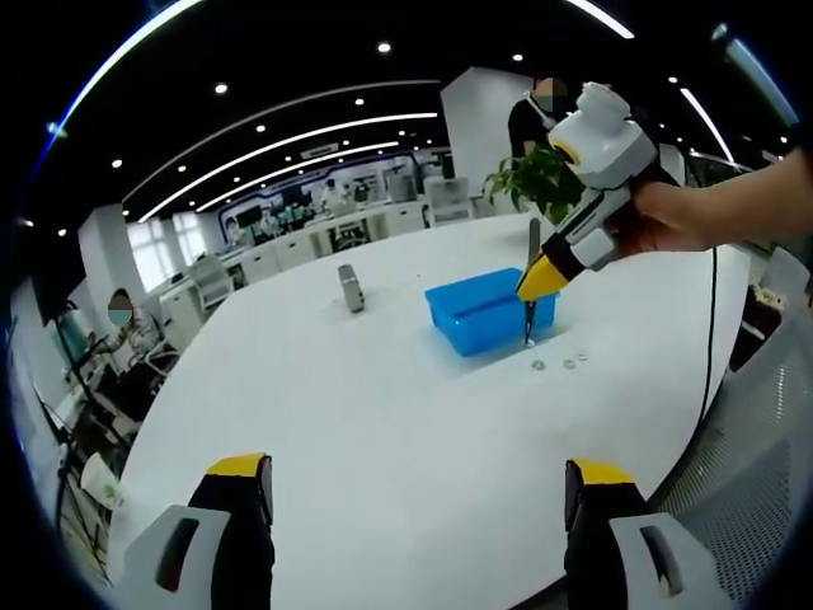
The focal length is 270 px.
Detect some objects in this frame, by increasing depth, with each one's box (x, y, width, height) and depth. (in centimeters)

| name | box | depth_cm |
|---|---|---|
| blue plastic bin | [426, 268, 132, 88] | 42.2 |
| green potted plant | [484, 146, 100, 79] | 58.3 |
| white office chair | [188, 255, 46, 56] | 215.7 |
| white office chair | [424, 177, 51, 50] | 267.1 |
| white office chair | [326, 198, 32, 21] | 418.9 |

